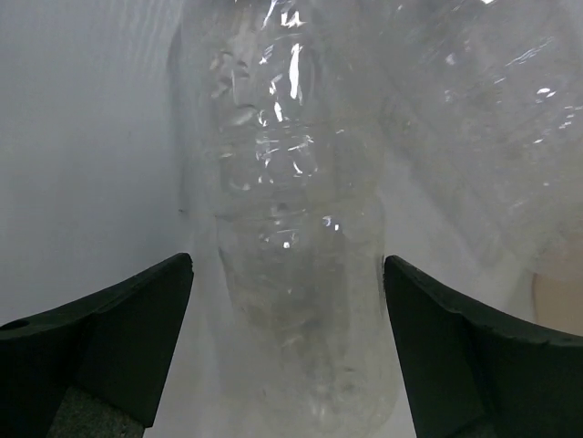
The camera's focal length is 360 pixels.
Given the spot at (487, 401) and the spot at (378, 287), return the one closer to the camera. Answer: The spot at (487, 401), I think.
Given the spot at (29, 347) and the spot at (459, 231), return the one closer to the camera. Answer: The spot at (29, 347), I think.
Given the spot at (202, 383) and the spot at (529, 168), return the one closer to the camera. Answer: The spot at (202, 383), I think.
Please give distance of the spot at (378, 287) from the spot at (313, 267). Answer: 4.2 cm
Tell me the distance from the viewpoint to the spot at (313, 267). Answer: I'd estimate 17.3 cm.
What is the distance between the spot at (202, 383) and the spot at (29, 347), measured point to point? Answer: My estimate is 12.7 cm.
